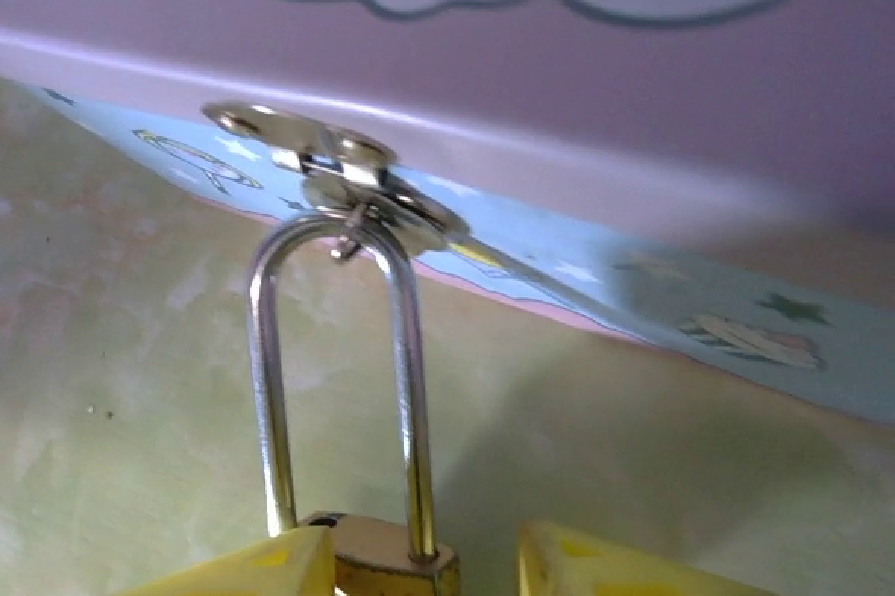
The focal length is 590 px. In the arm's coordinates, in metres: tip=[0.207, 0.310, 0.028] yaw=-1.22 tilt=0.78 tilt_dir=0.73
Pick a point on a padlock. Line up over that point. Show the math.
Padlock: pixel (398, 577)
Spot straight below the gripper: (425, 550)
Gap right in the picture ≈ -0.003 m
Gap up in the picture ≈ -0.003 m
Picture right, in the arm's axes = (cos(yaw), sin(yaw)) = (cos(-1.22), sin(-1.22)) = (0.344, -0.939)
Picture up, in the arm's axes = (-sin(yaw), cos(yaw)) = (0.939, 0.344)
Move = gap right · picture right + gap up · picture up = -0.003 · (0.344, -0.939) + (-0.003) · (0.939, 0.344) = (-0.004, 0.002) m
New position = tip + move = (0.207, 0.310) + (-0.004, 0.002) = (0.203, 0.312) m
Length of the move = √((-0.004)² + 0.002²) = 0.004 m
Already lined up (within 0.02 m)? 0.004 < 0.02, so yes
